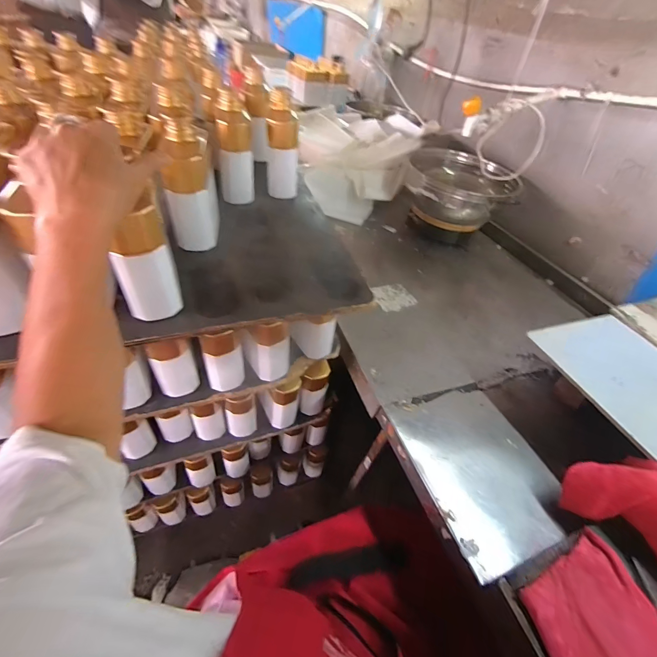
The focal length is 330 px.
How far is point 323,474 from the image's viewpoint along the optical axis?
1.03m

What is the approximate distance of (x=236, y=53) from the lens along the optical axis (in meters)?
2.03

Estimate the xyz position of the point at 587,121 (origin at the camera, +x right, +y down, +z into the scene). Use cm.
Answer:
(63.3, -51.1, 79.3)

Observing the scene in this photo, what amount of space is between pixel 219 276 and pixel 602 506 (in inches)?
22.81

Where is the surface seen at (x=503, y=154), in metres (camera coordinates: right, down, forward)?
(0.516, -0.516, 0.960)

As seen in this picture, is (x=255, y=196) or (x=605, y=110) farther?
(x=605, y=110)

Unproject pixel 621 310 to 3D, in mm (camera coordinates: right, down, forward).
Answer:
(571, -38, 665)

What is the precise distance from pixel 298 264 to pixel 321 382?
252 millimetres

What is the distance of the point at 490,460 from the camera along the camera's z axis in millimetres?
540

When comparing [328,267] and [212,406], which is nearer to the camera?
[328,267]

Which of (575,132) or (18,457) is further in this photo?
(575,132)

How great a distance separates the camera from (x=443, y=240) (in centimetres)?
101.0

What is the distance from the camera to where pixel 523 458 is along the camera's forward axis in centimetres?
55.4

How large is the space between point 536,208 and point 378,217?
45.7 cm

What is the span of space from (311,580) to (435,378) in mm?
375

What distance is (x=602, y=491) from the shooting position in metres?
0.45

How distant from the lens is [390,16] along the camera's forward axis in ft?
3.28

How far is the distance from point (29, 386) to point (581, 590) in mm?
576

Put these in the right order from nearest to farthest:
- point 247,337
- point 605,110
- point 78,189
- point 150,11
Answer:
point 78,189 < point 247,337 < point 605,110 < point 150,11

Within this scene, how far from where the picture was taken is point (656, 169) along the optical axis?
0.72 m

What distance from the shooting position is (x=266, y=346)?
486mm

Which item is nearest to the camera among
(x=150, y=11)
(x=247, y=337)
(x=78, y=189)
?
(x=78, y=189)

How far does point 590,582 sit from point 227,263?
1.908 ft
